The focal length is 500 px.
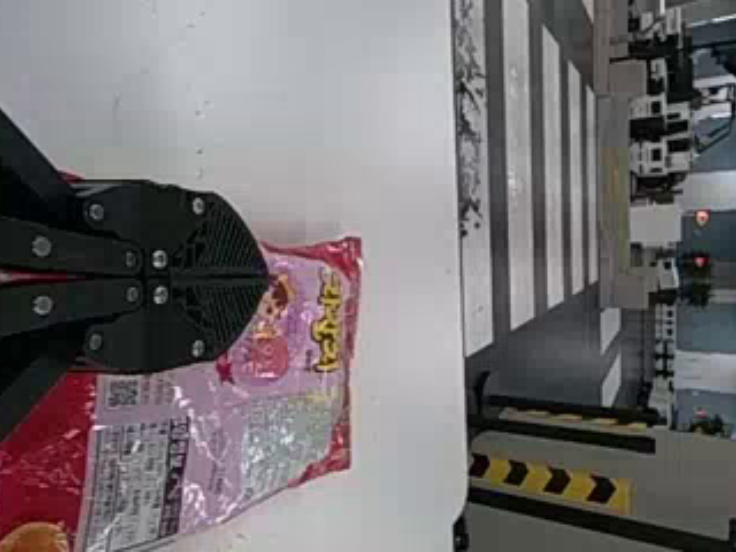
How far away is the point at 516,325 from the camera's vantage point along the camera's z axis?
3.222 meters

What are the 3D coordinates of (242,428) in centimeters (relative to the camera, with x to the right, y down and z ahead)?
(-7.0, 8.7, 29.0)

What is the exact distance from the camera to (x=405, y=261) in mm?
528

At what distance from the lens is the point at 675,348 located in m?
12.498

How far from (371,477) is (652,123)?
359.80 inches

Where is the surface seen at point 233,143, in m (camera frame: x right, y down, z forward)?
(-0.089, -0.088, 0.342)

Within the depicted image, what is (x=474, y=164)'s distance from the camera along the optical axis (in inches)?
103.32

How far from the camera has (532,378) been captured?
3.582 metres

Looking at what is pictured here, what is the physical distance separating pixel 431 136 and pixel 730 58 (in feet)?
20.608

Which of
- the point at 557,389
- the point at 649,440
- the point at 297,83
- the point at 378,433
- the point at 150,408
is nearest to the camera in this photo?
the point at 150,408

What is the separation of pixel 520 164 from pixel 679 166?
22.025ft

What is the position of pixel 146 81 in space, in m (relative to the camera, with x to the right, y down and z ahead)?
(-0.124, -0.109, 0.291)

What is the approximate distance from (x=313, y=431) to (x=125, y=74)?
9.46 inches

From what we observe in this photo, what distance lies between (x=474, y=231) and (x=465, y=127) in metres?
0.538

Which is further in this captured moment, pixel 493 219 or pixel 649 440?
pixel 493 219

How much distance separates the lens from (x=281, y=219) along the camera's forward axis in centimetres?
38.1

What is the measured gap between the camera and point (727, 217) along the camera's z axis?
11.540 metres

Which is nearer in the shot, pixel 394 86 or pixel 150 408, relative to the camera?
pixel 150 408

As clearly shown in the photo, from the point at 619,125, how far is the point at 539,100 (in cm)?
384.2

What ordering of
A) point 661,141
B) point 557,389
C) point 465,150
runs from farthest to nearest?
point 661,141
point 557,389
point 465,150

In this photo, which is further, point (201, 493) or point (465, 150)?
point (465, 150)

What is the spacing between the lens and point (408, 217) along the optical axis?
1.752ft

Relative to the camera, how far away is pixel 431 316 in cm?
57.8
